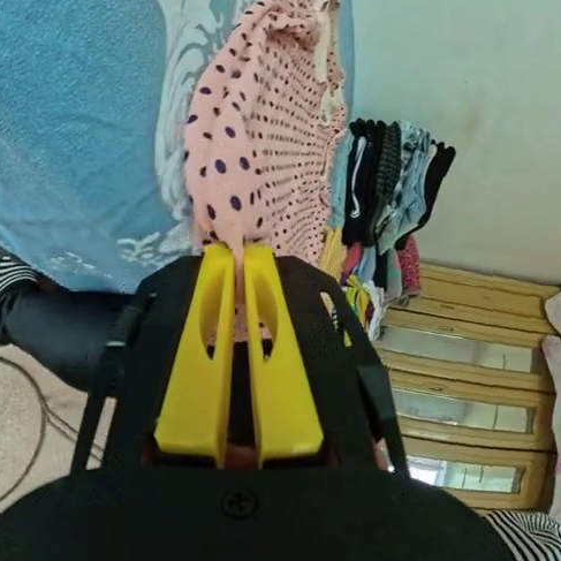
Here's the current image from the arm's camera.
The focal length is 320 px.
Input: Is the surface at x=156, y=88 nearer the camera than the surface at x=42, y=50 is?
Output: No
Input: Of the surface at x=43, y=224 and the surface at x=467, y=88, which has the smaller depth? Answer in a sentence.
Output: The surface at x=43, y=224 is closest.
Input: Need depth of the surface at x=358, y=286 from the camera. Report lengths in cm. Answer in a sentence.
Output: That's 151.7 centimeters.
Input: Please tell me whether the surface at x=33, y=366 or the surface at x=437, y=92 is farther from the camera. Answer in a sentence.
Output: The surface at x=437, y=92 is further.
